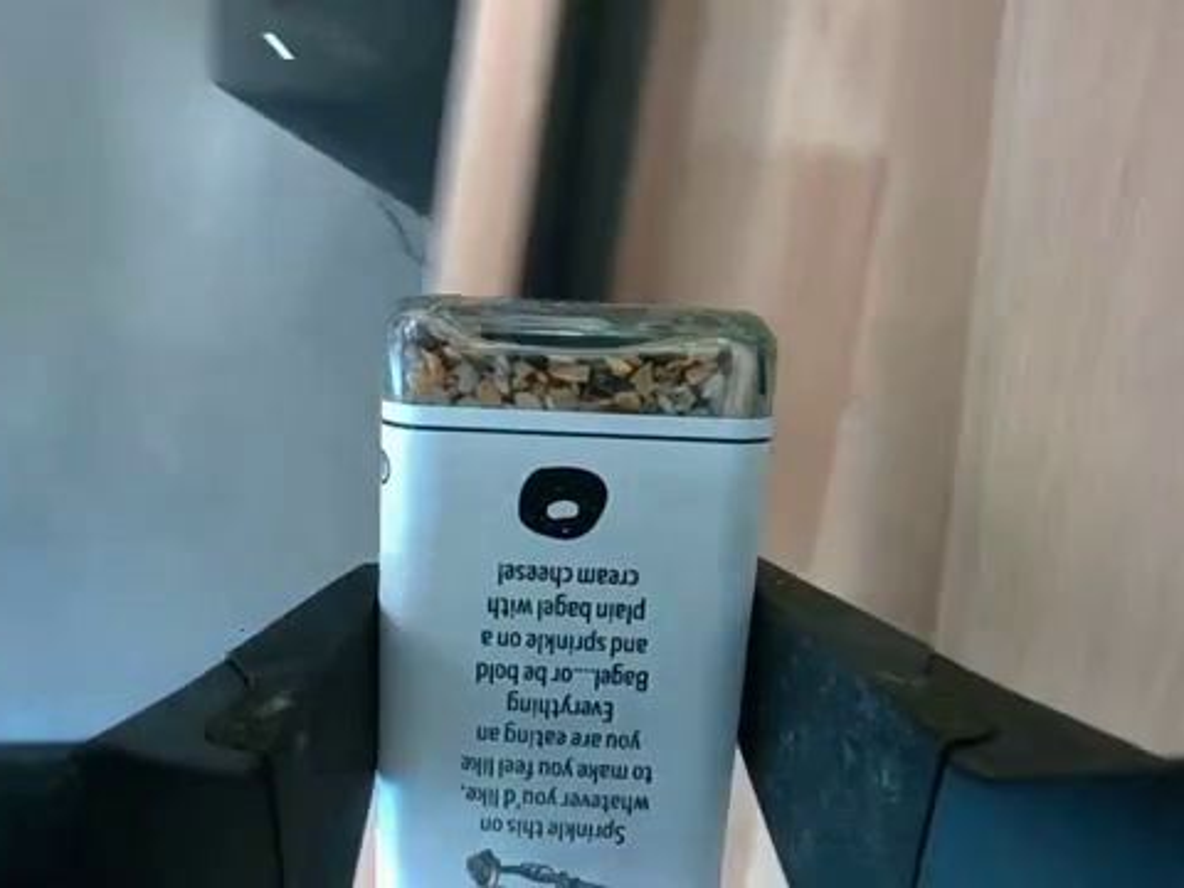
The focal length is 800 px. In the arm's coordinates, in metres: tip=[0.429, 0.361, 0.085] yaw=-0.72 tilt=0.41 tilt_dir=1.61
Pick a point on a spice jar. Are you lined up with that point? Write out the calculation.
Spice jar: at (573, 497)
Where the gripper would land: (560, 589)
Gap right in the picture ≈ 0.007 m
Gap up in the picture ≈ 0.015 m
Picture right, in the arm's axes = (cos(yaw), sin(yaw)) = (cos(-0.72), sin(-0.72)) = (0.752, -0.659)
Picture up, in the arm's axes = (-sin(yaw), cos(yaw)) = (0.659, 0.752)
Move = gap right * picture right + gap up * picture up = 0.007 * (0.752, -0.659) + 0.015 * (0.659, 0.752) = (0.015, 0.007) m
New position = tip + move = (0.429, 0.361) + (0.015, 0.007) = (0.444, 0.368) m
Length of the move = sqrt(0.015^2 + 0.007^2) = 0.017 m
Lined up (within 0.02 m)? 0.017 < 0.02, so yes
